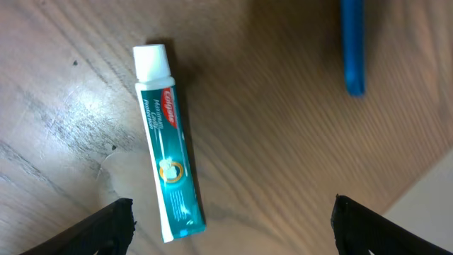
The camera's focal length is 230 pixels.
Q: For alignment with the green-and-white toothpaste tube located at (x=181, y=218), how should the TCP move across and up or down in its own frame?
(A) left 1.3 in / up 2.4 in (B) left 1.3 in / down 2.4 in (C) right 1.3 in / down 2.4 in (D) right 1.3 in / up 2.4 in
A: (B) left 1.3 in / down 2.4 in
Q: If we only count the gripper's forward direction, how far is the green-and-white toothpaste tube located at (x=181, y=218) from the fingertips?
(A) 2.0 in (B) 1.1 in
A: (A) 2.0 in
